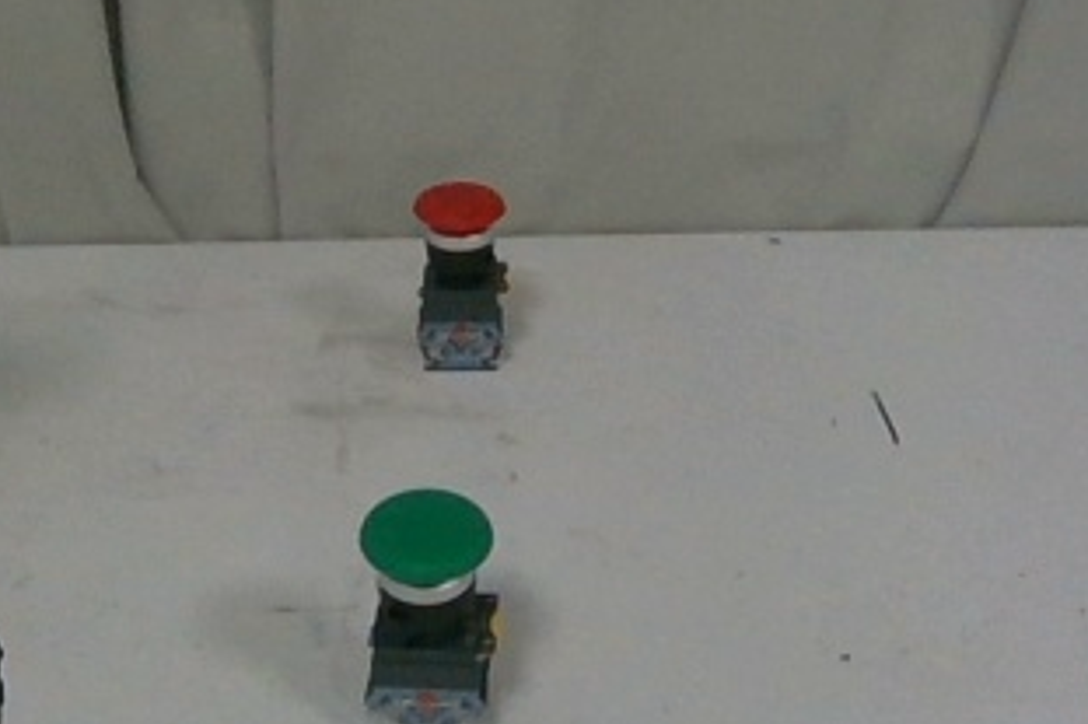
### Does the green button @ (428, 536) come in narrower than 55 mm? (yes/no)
yes

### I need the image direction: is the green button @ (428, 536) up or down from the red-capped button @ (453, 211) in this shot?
down

